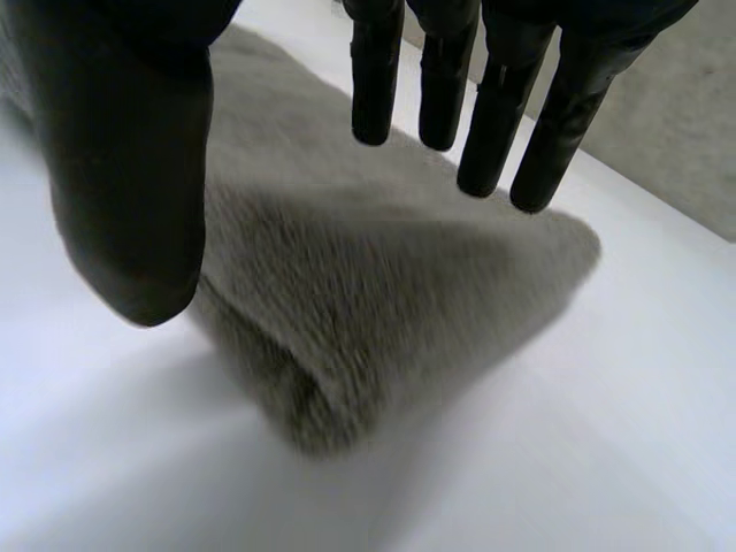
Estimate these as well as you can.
### What's the 3D distance the spot at pixel <606, 104> to the spot at pixel <606, 109>? Answer in cm.
0.8 centimetres

### Taking depth into account, what's the distance between the spot at pixel <668, 48> and the spot at pixel <515, 370>? Answer in cm.
52.9 centimetres

### how far away is the spot at pixel <705, 24> from the camera in this shot
Answer in cm.
55.0 centimetres

